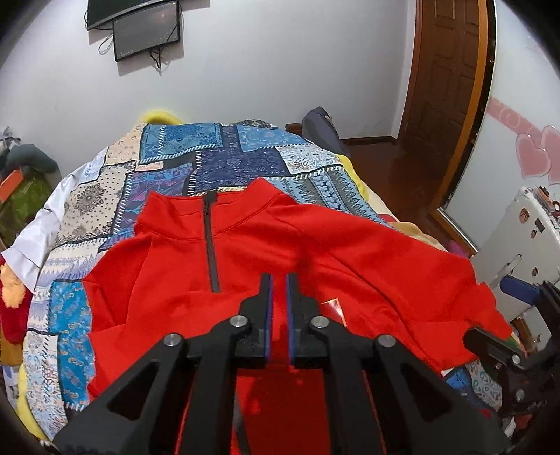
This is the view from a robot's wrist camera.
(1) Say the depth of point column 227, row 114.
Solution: around 1285 millimetres
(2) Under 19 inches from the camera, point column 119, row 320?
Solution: yes
